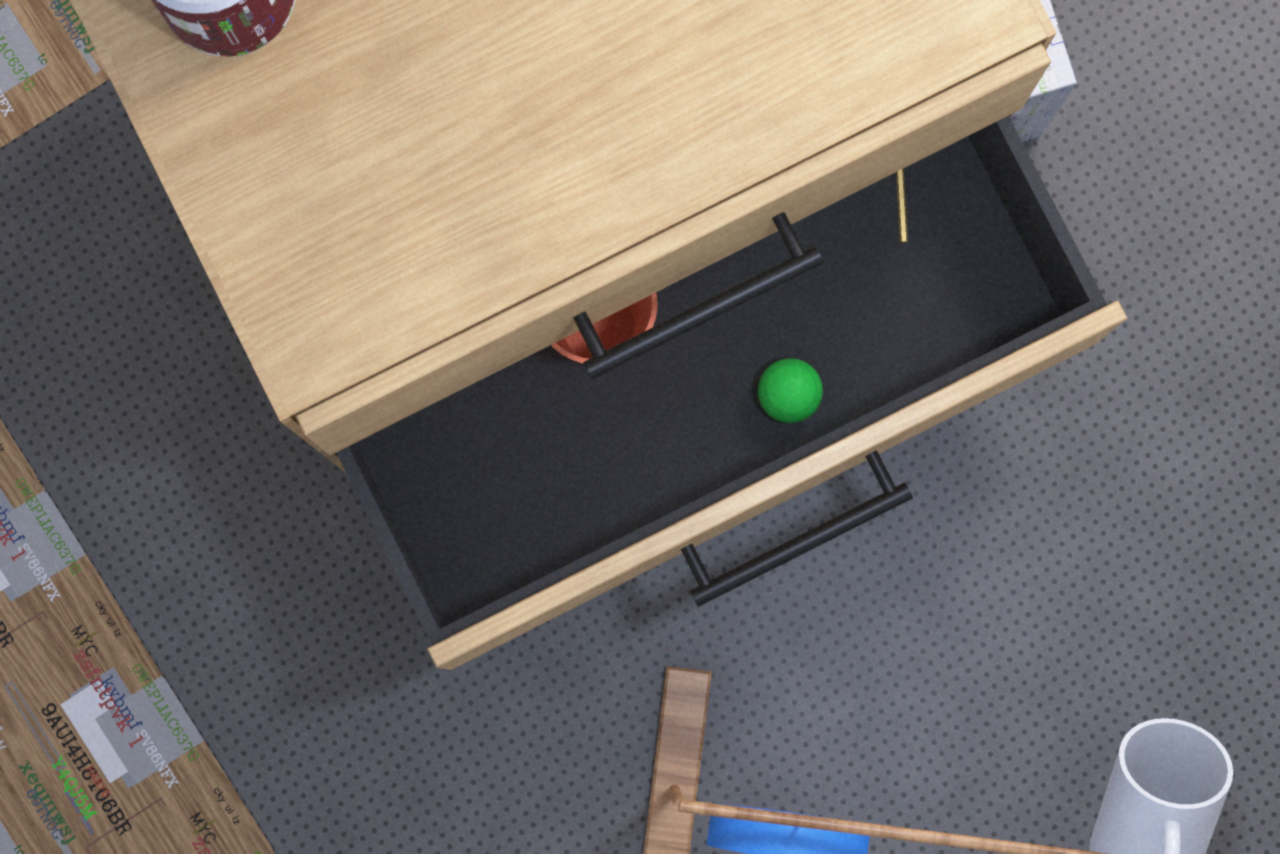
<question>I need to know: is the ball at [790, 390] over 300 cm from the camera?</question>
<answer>No</answer>
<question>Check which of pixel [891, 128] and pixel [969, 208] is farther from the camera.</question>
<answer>Pixel [969, 208]</answer>
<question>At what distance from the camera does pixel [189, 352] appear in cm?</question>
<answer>~204 cm</answer>
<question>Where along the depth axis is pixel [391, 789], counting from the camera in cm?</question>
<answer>~201 cm</answer>
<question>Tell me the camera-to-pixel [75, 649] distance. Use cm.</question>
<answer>~296 cm</answer>
